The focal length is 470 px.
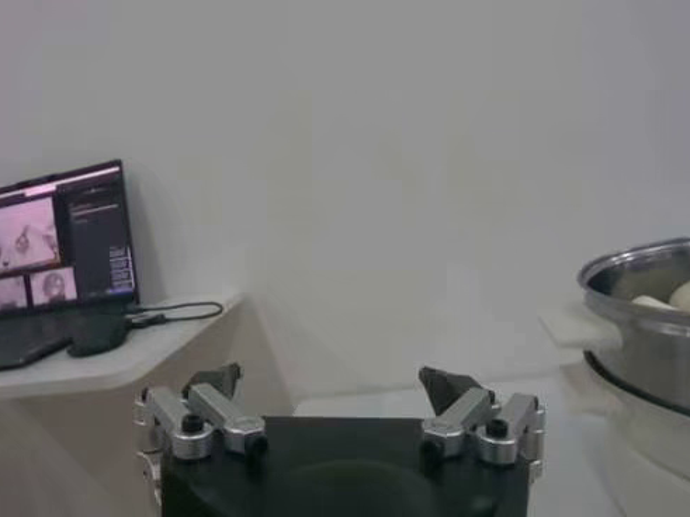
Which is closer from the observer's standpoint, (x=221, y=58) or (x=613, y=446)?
(x=613, y=446)

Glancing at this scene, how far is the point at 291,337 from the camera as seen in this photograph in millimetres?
781

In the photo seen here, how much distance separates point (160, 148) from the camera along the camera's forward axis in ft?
2.582

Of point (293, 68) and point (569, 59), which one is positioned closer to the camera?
point (569, 59)

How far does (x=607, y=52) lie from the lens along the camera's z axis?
668 millimetres

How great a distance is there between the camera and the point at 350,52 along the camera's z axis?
2.371ft

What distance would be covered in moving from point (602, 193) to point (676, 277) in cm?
22.9

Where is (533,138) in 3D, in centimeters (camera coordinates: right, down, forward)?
(27.1, -17.4, 69.4)

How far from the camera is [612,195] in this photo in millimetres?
685

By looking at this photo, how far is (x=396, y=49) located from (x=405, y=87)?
58 mm

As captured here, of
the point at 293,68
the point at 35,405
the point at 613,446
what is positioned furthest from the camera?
the point at 35,405

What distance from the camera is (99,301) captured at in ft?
2.533

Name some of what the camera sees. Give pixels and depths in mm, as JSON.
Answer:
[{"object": "laptop", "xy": [47, 239], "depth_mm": 799}]

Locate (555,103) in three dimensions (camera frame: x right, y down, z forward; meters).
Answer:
(0.299, -0.221, 0.685)

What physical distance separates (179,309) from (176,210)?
198mm

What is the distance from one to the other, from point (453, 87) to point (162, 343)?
0.544m

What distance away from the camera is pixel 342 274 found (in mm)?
757

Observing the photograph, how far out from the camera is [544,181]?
27.43 inches
